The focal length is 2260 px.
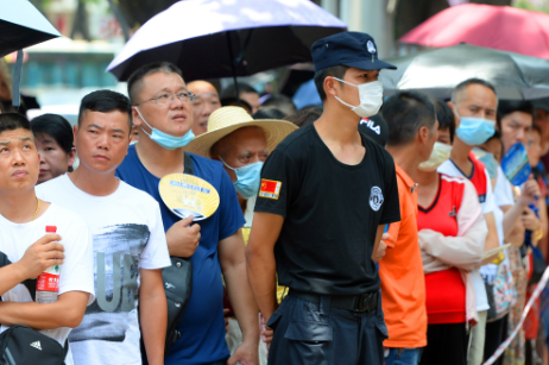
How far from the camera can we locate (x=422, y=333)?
11012mm

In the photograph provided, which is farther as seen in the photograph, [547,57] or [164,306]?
[547,57]

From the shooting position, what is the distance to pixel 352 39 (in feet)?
31.1

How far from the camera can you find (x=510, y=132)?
15.0 m

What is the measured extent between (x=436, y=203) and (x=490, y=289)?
4.68 feet

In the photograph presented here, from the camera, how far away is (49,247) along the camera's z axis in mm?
8261

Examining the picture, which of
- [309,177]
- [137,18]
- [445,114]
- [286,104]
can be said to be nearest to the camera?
[309,177]

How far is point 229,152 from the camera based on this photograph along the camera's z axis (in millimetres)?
11561

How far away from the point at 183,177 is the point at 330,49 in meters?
0.95

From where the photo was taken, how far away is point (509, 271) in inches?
543

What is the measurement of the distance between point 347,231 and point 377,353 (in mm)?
559

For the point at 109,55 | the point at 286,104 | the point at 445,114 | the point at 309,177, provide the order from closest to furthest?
the point at 309,177, the point at 445,114, the point at 286,104, the point at 109,55

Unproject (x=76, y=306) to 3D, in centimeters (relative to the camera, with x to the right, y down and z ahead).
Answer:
(-74, 46, 841)

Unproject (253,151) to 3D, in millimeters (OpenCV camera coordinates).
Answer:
(-106, -157, 11503)

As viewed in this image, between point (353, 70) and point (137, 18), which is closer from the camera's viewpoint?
point (353, 70)

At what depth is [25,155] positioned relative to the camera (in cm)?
852

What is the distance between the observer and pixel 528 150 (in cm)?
1566

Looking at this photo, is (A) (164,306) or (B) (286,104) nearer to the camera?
(A) (164,306)

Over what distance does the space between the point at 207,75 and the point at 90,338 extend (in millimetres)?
6271

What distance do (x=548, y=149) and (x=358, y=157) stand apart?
836 centimetres

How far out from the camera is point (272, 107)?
13.6 meters

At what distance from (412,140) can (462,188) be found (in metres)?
0.82

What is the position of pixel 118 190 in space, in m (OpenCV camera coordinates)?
(-0.65, 0.03, 9.41)
